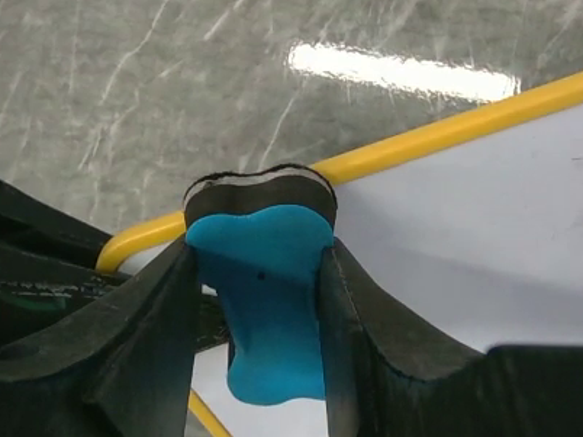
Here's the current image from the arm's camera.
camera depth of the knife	no knife in view
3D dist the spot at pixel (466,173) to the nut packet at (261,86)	not found
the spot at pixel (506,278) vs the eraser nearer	the eraser
